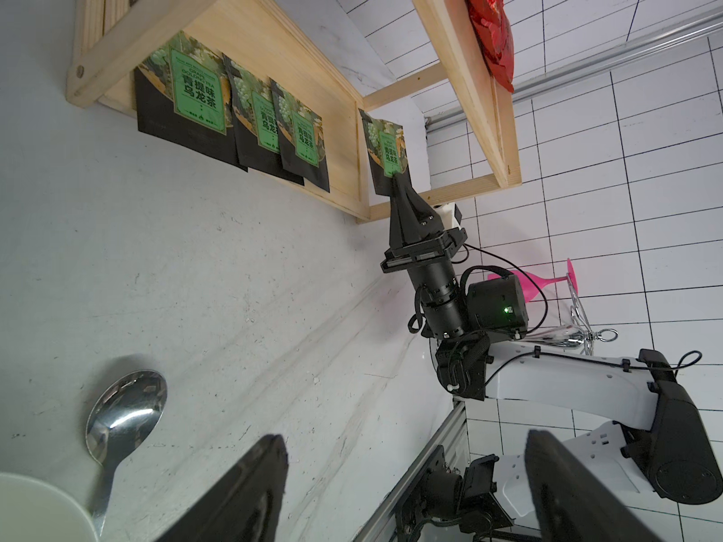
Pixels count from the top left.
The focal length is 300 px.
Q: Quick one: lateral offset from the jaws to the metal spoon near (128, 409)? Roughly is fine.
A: Left: 16 cm
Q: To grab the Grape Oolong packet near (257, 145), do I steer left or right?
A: Left
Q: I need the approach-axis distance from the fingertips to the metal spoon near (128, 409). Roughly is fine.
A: 6 cm
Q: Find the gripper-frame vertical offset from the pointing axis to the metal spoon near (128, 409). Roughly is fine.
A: Down: 6 cm
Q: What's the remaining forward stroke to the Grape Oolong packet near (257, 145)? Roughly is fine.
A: 23 cm
